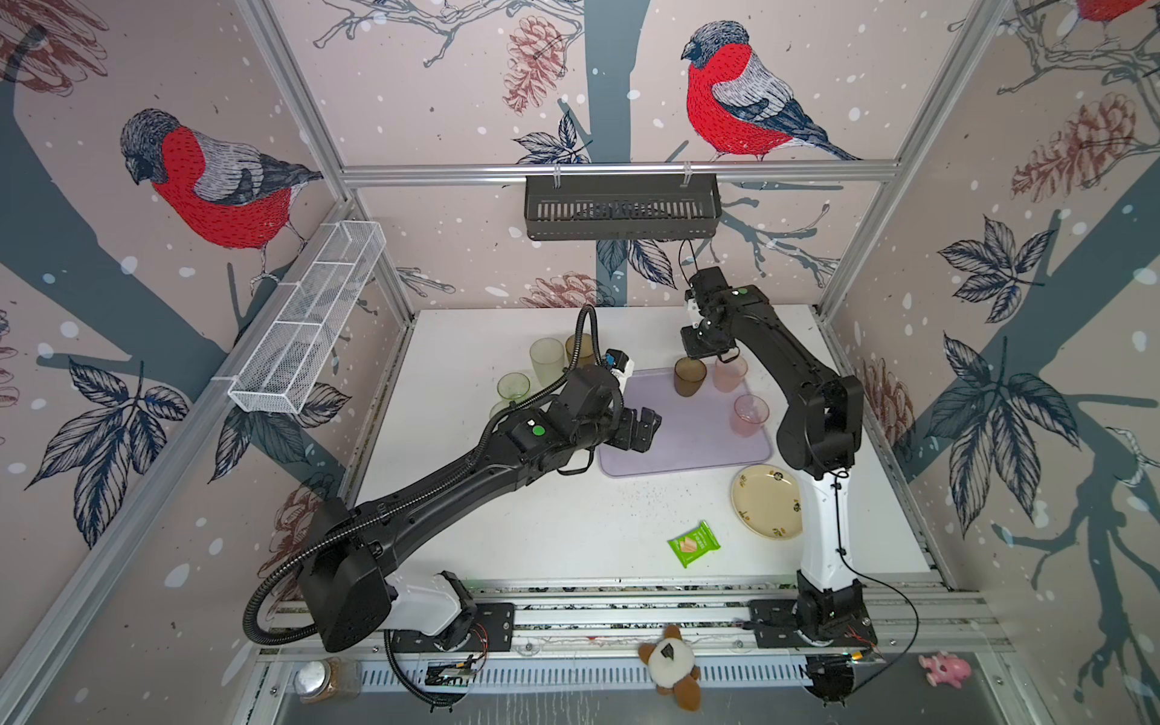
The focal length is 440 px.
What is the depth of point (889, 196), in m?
0.972
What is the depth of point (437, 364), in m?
1.112
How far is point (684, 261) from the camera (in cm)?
115.4
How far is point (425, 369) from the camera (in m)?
1.103
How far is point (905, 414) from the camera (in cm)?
94.7
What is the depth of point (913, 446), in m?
0.934
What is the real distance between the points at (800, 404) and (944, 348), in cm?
48.2
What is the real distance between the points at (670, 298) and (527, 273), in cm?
40.5
